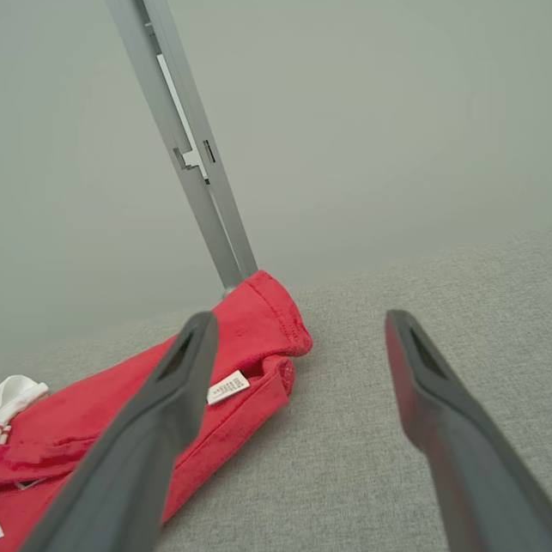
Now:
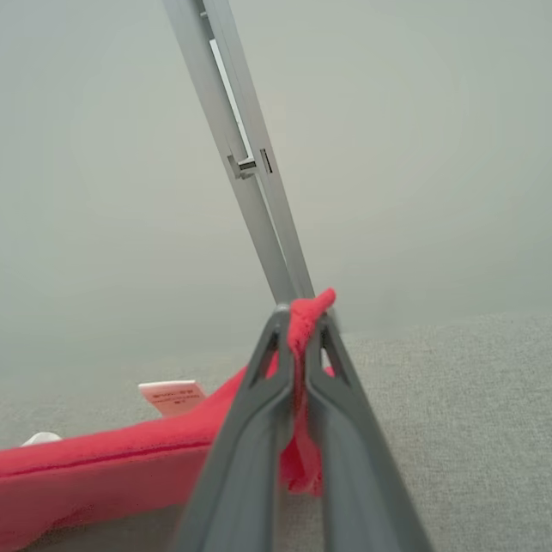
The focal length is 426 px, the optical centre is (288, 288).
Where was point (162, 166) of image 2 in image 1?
[111, 159]
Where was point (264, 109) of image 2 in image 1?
[205, 104]
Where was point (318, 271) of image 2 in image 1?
[260, 245]
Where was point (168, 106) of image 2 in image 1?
[116, 103]
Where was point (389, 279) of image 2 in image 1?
[324, 254]
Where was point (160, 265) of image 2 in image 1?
[111, 257]
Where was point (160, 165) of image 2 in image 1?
[108, 158]
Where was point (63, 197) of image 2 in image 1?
[12, 194]
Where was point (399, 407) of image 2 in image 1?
[334, 311]
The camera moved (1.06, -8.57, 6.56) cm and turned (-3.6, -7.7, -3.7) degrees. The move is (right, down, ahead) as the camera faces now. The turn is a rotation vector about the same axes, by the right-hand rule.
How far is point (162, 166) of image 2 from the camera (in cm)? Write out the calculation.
In image 1: (111, 159)
Lens distortion: small
With the camera's turn undone = (111, 159) rotated by (3.6, 7.7, 3.7) degrees = (181, 126)
Shift in y = 126 - 166 = -40 px
Pixels from centre = 126 - 288 = -162 px
Depth = (focal length · move down - pixels from centre · move ahead) / shift = (426 · (-8.57) - (-162) · 6.56) / (-40) = (-3650.82 - (-1062.72)) / (-40) = -2588.1 / (-40) = 64.7 cm
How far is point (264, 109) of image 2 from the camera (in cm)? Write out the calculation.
In image 1: (205, 104)
Lens distortion: small
With the camera's turn undone = (205, 104) rotated by (3.6, 7.7, 3.7) degrees = (275, 71)
Shift in y = 71 - 109 = -38 px
Pixels from centre = 71 - 288 = -217 px
Depth = (focal length · move down - pixels from centre · move ahead) / shift = (426 · (-8.57) - (-217) · 6.56) / (-38) = (-3650.82 - (-1423.52)) / (-38) = -2227.3 / (-38) = 58.6 cm
